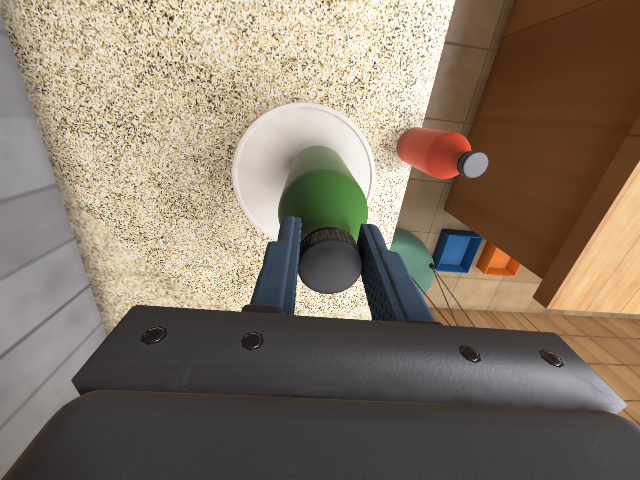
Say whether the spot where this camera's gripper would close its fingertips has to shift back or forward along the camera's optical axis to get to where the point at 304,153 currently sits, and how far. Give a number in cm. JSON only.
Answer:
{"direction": "forward", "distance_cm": 12.5}

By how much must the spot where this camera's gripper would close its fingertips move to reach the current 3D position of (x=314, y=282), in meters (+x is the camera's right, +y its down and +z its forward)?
(-0.008, 0.025, -0.015)

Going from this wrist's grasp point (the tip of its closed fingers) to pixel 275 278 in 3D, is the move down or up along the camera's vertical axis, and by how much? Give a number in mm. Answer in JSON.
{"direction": "down", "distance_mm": 17}

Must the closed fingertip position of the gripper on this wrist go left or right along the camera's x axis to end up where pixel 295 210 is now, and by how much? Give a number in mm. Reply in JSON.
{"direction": "left", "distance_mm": 21}

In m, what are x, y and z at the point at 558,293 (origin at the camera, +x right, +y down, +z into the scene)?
(0.755, 0.169, 0.825)

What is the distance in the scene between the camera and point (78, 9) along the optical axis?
0.415 meters

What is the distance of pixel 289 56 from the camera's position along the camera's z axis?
0.457 metres

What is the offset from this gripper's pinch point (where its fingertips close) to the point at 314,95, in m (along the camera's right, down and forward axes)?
(-0.016, -0.266, 0.333)

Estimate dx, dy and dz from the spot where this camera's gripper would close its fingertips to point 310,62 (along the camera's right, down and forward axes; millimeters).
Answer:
(-22, -312, 310)

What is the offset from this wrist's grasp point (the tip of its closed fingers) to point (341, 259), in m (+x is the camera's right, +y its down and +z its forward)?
(0.006, 0.013, -0.021)

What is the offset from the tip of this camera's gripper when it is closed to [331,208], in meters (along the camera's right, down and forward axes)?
(0.002, -0.017, 0.009)

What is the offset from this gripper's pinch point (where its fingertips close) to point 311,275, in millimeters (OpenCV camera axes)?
(-10, 21, -17)

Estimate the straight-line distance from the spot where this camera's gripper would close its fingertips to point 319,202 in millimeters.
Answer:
25

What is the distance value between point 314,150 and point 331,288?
7.14 inches

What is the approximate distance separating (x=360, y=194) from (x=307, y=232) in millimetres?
55

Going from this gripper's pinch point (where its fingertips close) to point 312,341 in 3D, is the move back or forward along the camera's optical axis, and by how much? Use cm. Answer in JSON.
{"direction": "back", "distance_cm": 9.4}

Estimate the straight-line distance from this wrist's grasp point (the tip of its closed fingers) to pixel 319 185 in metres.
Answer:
0.040

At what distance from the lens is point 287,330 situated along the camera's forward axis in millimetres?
61

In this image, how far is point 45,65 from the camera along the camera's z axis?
0.444 meters

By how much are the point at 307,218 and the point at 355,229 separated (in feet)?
0.110
